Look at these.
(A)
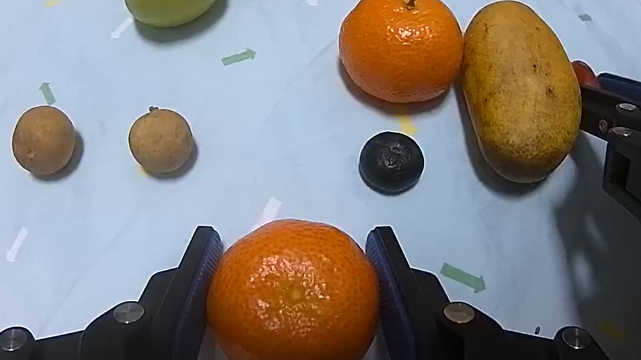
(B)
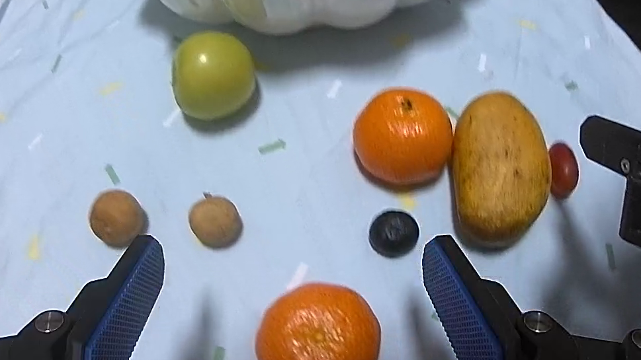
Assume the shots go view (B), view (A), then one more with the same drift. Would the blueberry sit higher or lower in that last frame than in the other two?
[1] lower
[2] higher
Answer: 2
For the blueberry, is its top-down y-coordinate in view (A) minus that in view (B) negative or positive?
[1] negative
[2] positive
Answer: 1
